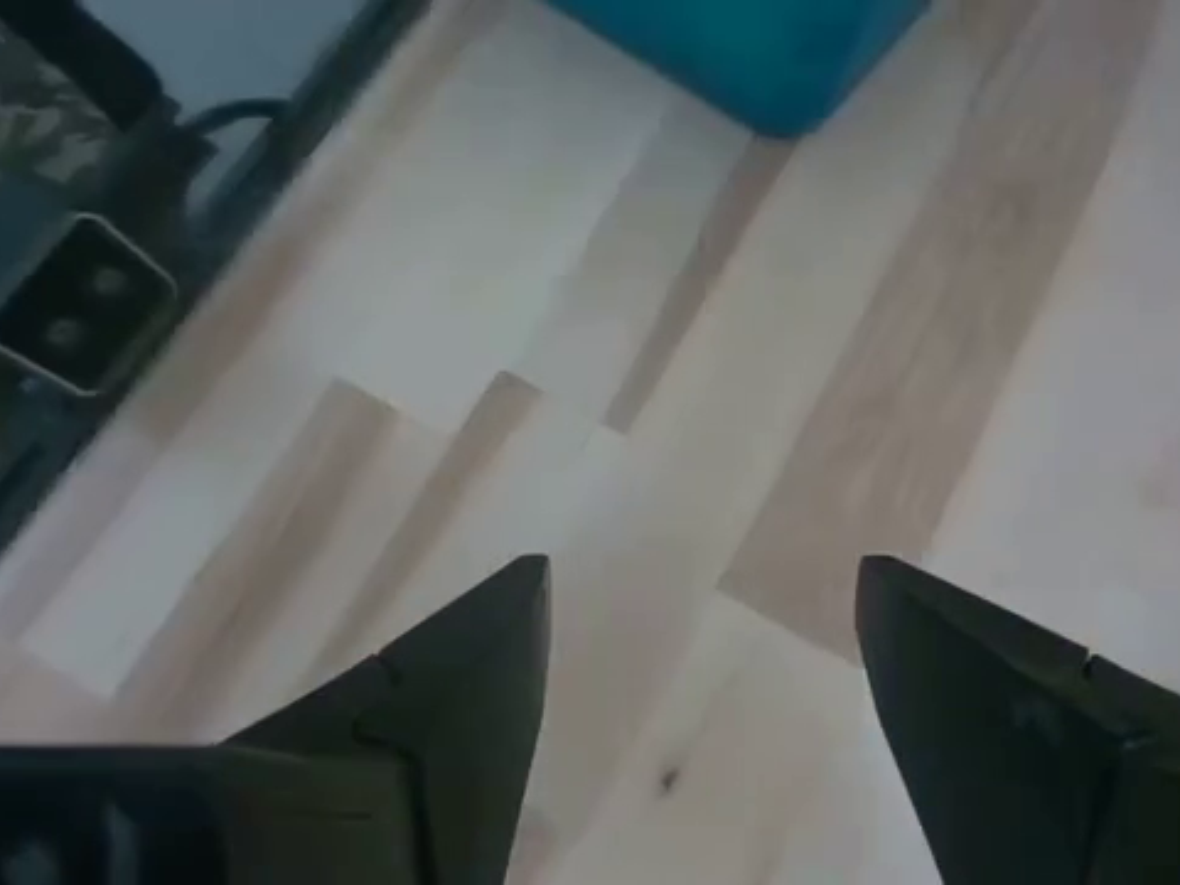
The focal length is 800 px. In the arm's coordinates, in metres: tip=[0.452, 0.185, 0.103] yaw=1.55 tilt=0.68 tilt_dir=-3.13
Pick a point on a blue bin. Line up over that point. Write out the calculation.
Blue bin: at (770, 57)
Spot straight below the gripper: (679, 649)
Gap right in the image ≈ 0.029 m
Gap up in the image ≈ 0.170 m
Image right, in the arm's axes = (cos(yaw), sin(yaw)) = (cos(1.55), sin(1.55)) = (0.021, 1.000)
Image up, in the arm's axes = (-sin(yaw), cos(yaw)) = (-1.000, 0.021)
Move = gap right × image right + gap up × image up = 0.029 × (0.021, 1.000) + 0.170 × (-1.000, 0.021) = (-0.169, 0.033) m
Goal = tip + move = (0.452, 0.185) + (-0.169, 0.033) = (0.283, 0.218) m
Distance to move = √((-0.169)² + 0.033²) = 0.172 m
Lined up already (within 0.02 m)? 0.172 ≥ 0.02, so no
